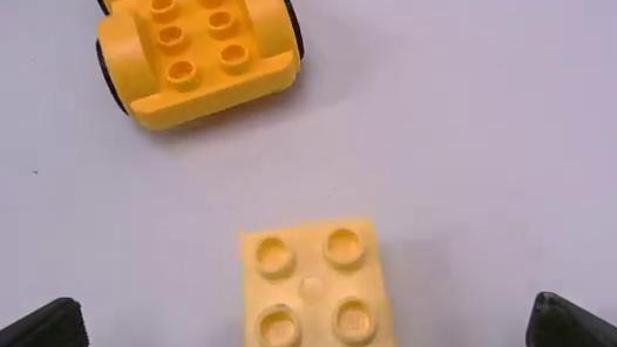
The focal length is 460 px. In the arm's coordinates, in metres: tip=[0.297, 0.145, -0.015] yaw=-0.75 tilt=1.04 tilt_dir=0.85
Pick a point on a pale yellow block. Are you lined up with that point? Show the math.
Pale yellow block: pixel (318, 290)
Where the gripper would land if lowered vertically: (305, 321)
Gap right in the image: about 0.004 m
Gap up in the image: about 0.006 m
Image right, in the arm's axes = (cos(yaw), sin(yaw)) = (cos(-0.75), sin(-0.75)) = (0.732, -0.682)
Image up, in the arm's axes = (-sin(yaw), cos(yaw)) = (0.682, 0.732)
Move = gap right * image right + gap up * image up = 0.004 * (0.732, -0.682) + 0.006 * (0.682, 0.732) = (0.007, 0.002) m
New position = tip + move = (0.297, 0.145) + (0.007, 0.002) = (0.304, 0.147) m
Length of the move = sqrt(0.007^2 + 0.002^2) = 0.007 m
Lined up (within 0.02 m)? 0.007 < 0.02, so yes
